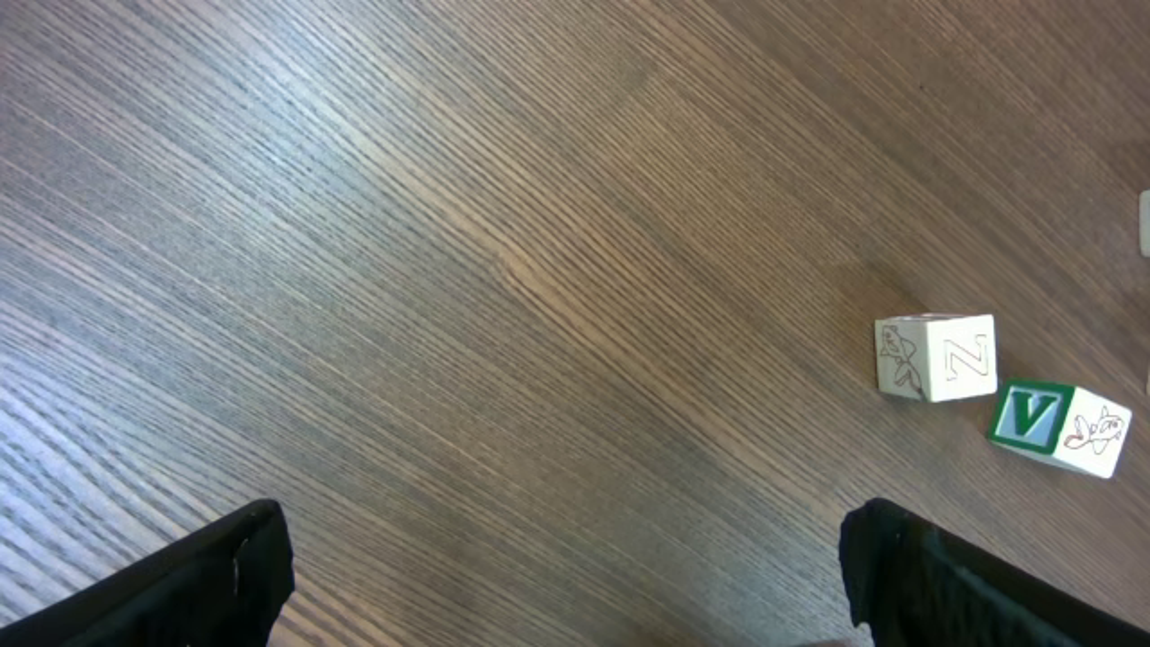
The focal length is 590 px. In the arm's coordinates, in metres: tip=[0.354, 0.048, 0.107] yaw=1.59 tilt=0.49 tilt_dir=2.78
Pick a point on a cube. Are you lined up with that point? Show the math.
Cube: at (1061, 425)
Spot straight below the gripper: (512, 415)
Gap right in the image ≈ 0.210 m
Gap up in the image ≈ -0.004 m
Image right, in the arm's axes = (cos(yaw), sin(yaw)) = (cos(1.59), sin(1.59)) = (-0.019, 1.000)
Image up, in the arm's axes = (-sin(yaw), cos(yaw)) = (-1.000, -0.019)
Move = gap right × image right + gap up × image up = 0.210 × (-0.019, 1.000) + (-0.004) × (-1.000, -0.019) = (0.000, 0.210) m
Target = tip + move = (0.354, 0.048) + (0.000, 0.210) = (0.354, 0.258) m
Length of the move = √(0.000² + 0.210²) = 0.210 m
Lined up (within 0.02 m)? 0.210 ≥ 0.02, so no
